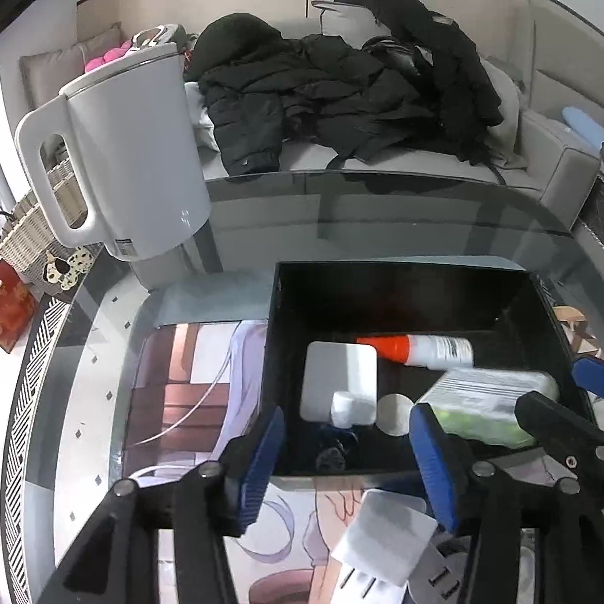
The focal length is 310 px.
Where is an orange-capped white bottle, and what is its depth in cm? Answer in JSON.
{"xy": [418, 350], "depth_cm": 19.9}
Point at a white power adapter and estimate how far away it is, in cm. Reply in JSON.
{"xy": [340, 380], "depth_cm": 17.9}
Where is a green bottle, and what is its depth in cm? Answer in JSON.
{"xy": [487, 402], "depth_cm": 15.3}
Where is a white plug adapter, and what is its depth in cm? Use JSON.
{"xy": [383, 542], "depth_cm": 12.0}
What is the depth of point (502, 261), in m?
0.305
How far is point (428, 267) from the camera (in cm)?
17.4
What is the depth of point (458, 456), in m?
0.080
